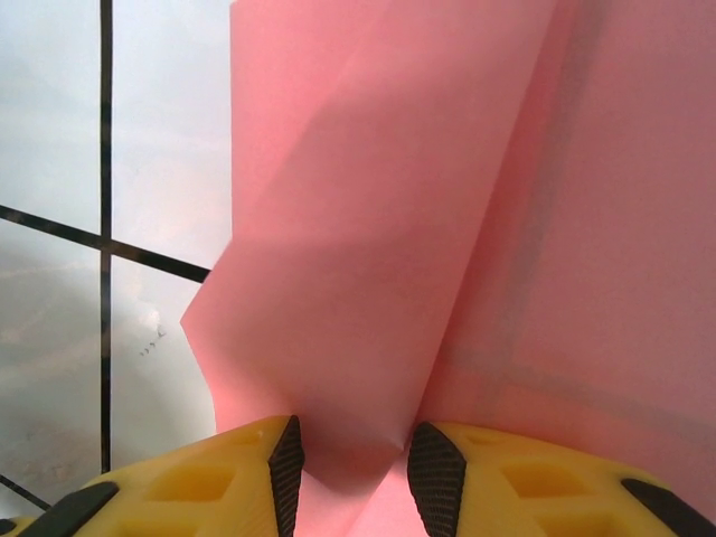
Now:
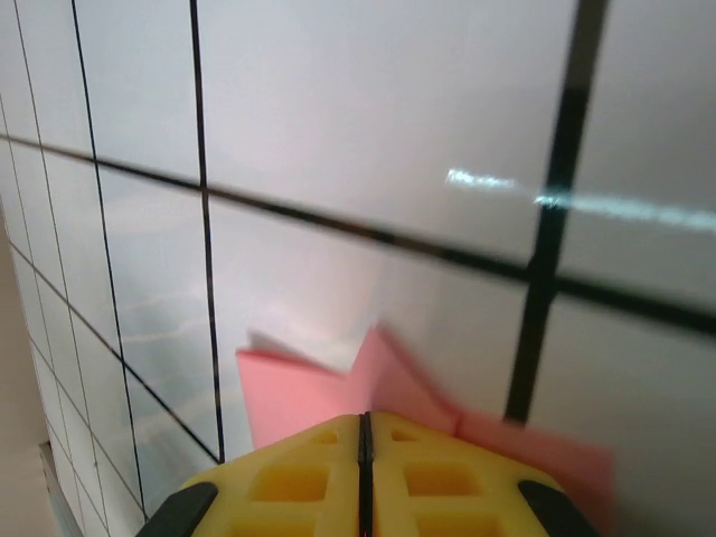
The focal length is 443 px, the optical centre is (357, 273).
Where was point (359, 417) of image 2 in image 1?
on the gripper
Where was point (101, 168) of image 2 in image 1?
out of view
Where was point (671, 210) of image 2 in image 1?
out of view
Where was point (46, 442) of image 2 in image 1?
out of view
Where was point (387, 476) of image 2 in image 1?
on the gripper
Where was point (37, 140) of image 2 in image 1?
out of view
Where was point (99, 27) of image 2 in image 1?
out of view
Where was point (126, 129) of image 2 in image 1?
out of view
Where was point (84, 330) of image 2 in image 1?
out of view
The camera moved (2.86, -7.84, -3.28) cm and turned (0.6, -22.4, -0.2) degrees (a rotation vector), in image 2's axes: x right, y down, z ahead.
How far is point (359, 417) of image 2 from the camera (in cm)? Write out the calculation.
In image 1: it moves with the camera, so can't triangulate
Depth by eye ≈ 8.5 cm
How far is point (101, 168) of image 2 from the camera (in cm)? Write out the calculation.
In image 1: out of view, so can't triangulate
Depth by eye ≈ 19.3 cm
